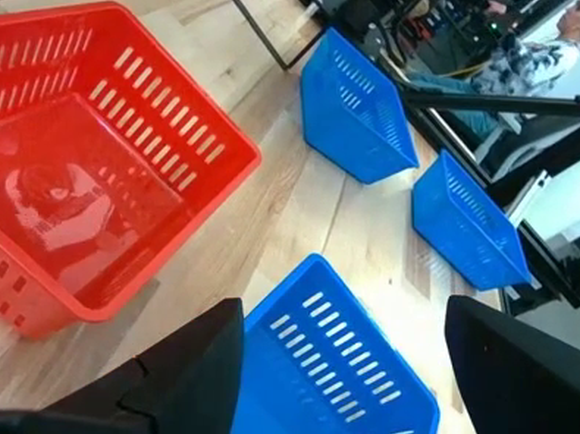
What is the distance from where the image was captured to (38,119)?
0.837 feet

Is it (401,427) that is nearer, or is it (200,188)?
(401,427)

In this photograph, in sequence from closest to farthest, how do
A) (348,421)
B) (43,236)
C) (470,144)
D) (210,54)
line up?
(43,236) < (348,421) < (210,54) < (470,144)

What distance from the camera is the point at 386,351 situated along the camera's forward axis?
0.259 meters

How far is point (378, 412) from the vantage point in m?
0.267

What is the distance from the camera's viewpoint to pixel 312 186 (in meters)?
0.429

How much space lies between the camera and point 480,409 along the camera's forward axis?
0.285 feet

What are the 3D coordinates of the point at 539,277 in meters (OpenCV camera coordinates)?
(0.466, 0.114, 0.869)

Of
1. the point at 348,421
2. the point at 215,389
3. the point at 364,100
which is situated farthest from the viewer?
the point at 364,100

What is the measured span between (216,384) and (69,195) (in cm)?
19.3

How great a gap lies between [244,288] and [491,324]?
22.1cm

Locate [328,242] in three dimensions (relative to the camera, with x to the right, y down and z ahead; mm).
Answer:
(32, 22, 394)

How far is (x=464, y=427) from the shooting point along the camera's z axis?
38.6cm

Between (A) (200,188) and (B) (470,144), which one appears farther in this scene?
(B) (470,144)

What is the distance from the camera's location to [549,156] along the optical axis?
754 mm

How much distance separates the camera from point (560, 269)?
87.1cm

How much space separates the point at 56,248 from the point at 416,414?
0.203 m

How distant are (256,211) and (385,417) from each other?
0.540 ft

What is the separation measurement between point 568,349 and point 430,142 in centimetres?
75.0

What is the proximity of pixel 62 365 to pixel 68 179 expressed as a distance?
0.098 metres

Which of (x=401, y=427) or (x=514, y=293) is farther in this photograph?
(x=514, y=293)

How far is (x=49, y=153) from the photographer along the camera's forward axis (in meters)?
0.249

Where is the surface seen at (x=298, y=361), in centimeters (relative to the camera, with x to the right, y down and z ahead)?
(0.5, 8.6, 27.9)
